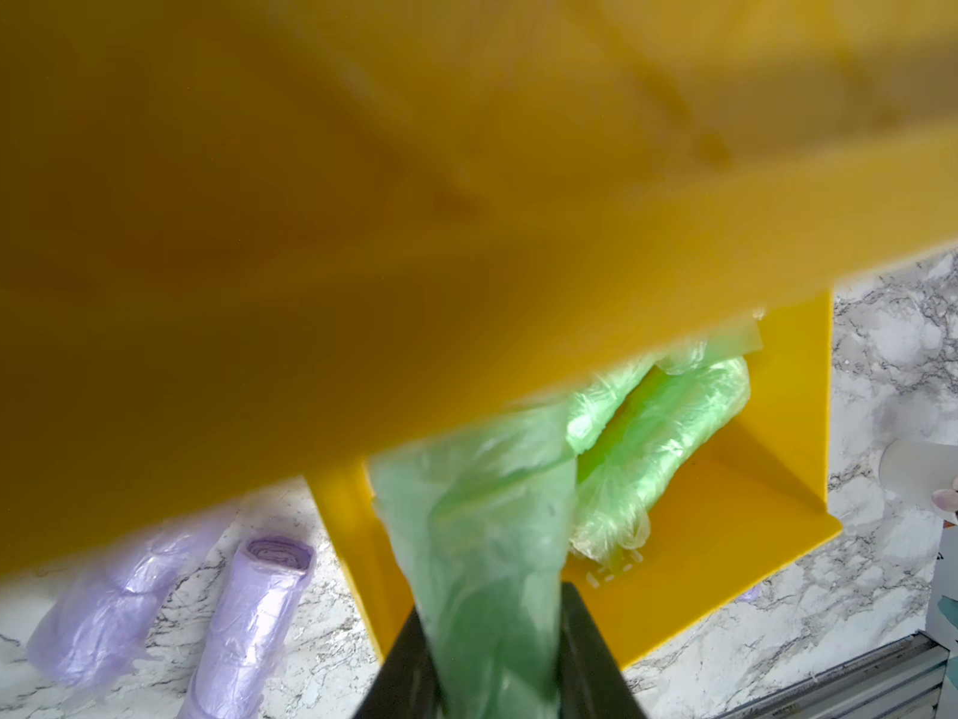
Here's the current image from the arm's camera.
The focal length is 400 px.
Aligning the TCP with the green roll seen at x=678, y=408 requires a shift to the right.
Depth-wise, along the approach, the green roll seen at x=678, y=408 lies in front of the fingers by 0.078 m.
